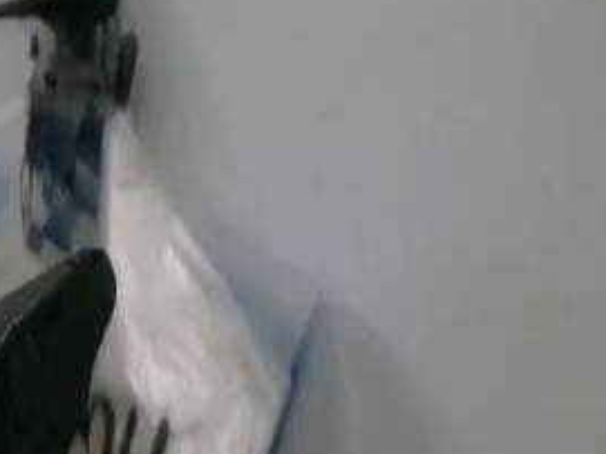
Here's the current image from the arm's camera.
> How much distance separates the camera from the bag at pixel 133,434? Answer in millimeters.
299
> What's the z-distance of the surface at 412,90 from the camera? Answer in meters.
0.350
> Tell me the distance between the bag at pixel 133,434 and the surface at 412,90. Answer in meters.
0.174
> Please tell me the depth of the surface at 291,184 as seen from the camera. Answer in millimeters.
365
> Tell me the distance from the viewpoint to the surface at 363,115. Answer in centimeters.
35.6
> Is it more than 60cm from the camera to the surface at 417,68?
Nope
